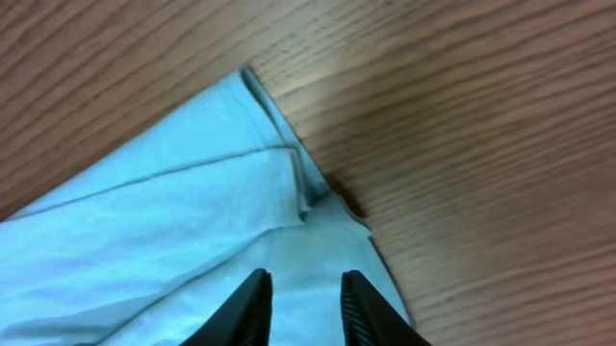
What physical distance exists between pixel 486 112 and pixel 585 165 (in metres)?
0.066

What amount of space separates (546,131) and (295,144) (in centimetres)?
14.0

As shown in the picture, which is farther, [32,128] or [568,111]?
[32,128]

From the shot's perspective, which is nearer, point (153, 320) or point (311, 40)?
point (311, 40)

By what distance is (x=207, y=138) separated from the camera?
19.1 centimetres

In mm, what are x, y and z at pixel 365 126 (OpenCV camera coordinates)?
(35, -26, 180)

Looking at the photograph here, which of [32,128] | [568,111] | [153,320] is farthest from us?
[153,320]

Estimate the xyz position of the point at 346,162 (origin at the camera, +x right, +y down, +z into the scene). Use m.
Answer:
(0.025, -0.005, 0.189)

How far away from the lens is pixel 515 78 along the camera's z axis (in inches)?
6.46

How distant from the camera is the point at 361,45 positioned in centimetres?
16.6

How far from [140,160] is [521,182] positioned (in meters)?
0.235

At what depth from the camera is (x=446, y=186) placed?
187 mm

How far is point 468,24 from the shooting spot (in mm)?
158

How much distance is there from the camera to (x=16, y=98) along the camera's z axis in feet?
0.643

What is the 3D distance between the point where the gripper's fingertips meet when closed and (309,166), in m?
0.103

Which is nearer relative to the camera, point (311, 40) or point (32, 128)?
point (311, 40)

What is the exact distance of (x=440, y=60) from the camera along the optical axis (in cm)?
16.5

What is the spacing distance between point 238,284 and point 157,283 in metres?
0.064

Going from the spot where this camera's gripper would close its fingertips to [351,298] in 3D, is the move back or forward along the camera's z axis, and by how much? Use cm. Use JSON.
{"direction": "back", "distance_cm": 1.7}

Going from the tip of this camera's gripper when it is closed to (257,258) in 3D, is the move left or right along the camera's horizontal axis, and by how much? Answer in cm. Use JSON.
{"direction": "left", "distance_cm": 3.3}

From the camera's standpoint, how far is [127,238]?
223 millimetres

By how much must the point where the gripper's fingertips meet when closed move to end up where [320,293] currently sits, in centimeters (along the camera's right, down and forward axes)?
(1.1, 5.2, 12.6)

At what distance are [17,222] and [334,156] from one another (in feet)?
0.779

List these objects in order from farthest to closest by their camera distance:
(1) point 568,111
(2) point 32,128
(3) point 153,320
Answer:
(3) point 153,320 > (2) point 32,128 > (1) point 568,111

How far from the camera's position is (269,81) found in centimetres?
17.7

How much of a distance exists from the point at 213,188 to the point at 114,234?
87 millimetres

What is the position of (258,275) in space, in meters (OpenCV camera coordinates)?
(-0.013, 0.028, 0.085)
